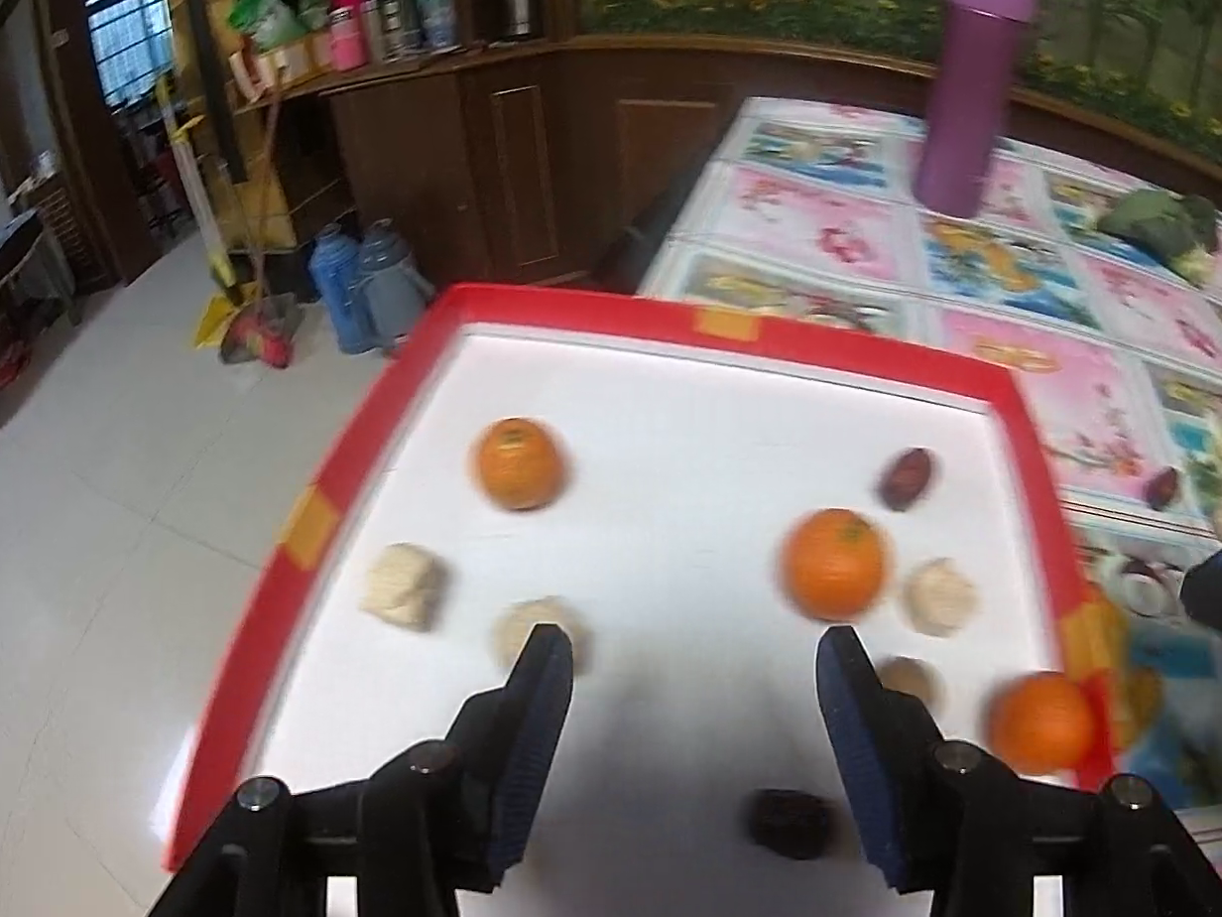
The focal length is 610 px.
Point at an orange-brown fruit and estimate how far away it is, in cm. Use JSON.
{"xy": [1044, 720], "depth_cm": 14.6}
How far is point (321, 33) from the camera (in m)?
1.118
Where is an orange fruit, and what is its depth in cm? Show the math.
Location: (835, 555)
Edges: (782, 565), (887, 565)
Span in pixels = 887 - 782 = 105 px
True span ≈ 3.2 cm
Depth = focal length · true span / span in pixels = 610 · 3.2 / 105 = 18.6 cm
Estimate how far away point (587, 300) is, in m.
0.261
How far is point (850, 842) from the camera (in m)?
0.147
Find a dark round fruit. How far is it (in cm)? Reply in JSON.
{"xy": [791, 824], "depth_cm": 13.8}
